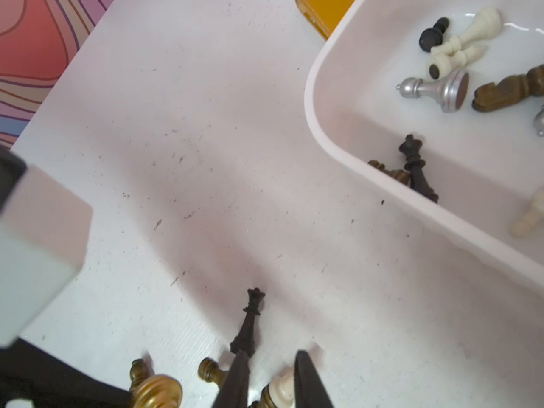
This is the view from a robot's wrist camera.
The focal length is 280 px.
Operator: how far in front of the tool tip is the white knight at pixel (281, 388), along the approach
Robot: about 49 millimeters
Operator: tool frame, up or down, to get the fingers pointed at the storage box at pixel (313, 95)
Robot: up
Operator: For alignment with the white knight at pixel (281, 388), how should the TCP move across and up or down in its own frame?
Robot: right: 5 millimeters, down: 89 millimeters
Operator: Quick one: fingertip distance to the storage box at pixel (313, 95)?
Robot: about 137 millimeters
